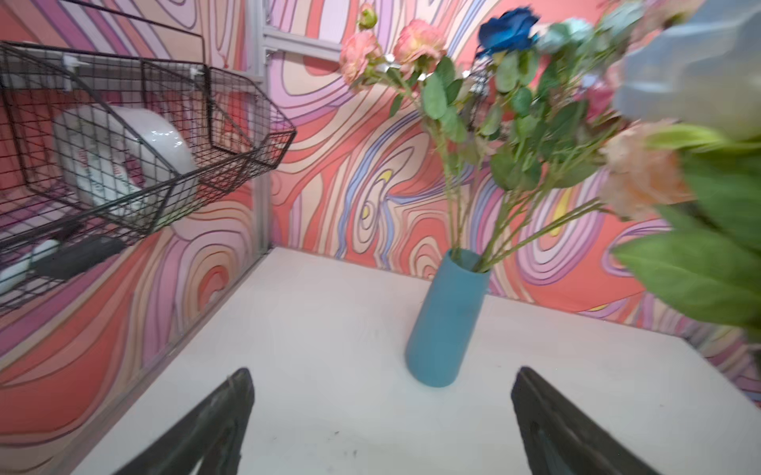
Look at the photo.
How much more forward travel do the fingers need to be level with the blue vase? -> 235 mm.
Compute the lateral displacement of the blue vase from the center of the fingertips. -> 100 mm to the right.
